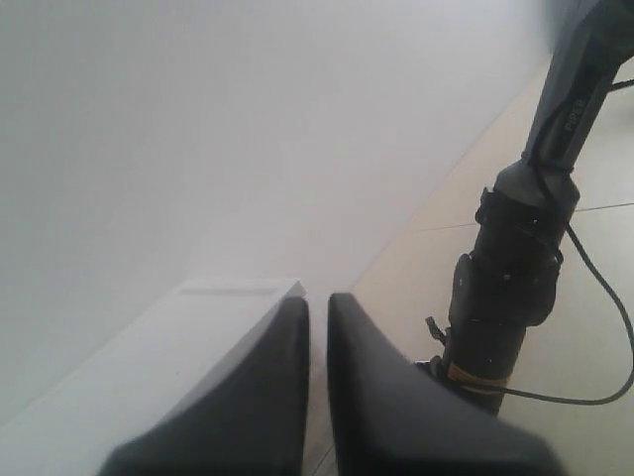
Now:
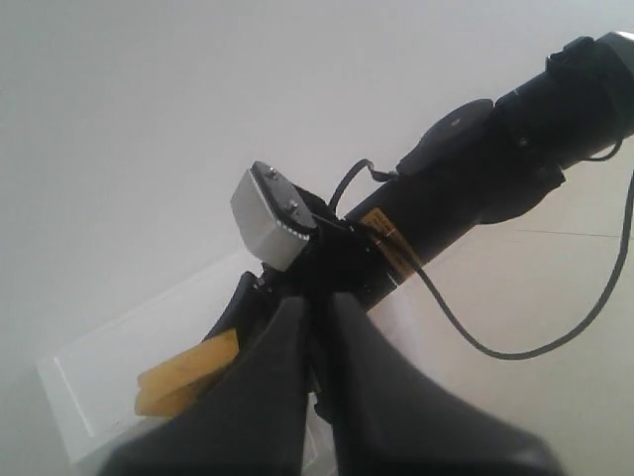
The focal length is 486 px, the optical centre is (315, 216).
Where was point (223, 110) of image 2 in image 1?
[100, 169]
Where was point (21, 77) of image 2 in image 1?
out of view
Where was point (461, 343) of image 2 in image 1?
hidden
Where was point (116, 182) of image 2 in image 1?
out of view
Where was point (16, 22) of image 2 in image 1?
out of view
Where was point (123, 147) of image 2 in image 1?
out of view
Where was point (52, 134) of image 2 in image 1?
out of view
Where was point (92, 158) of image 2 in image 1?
out of view
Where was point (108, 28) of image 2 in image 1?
out of view
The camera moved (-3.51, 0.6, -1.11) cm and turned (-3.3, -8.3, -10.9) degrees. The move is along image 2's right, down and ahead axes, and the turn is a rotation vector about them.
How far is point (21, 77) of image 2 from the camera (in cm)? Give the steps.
Match in image 1: out of view, so can't triangulate
Estimated depth ≈ 49.6 cm
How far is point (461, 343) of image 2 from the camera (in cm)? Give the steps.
Match in image 1: hidden, so can't triangulate
Estimated depth ≈ 71.5 cm
